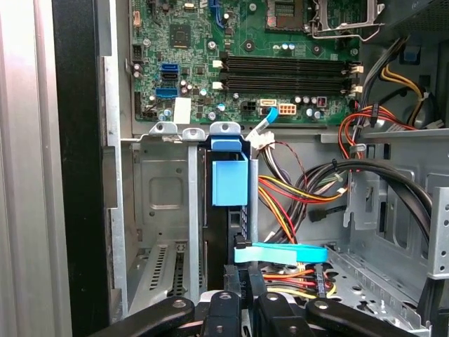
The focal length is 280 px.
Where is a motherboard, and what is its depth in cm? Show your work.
Pixel: (225, 60)
Edges: (131, 63), (358, 63)
Apparent size = 358 - 131 = 227 px
Actual size ~ 23.5 cm
Distance from the camera = focal length * actual size / apparent size = 280 * 23.5 / 227 = 29.0 cm
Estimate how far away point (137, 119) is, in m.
0.283
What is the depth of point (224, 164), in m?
0.158
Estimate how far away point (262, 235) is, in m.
0.326
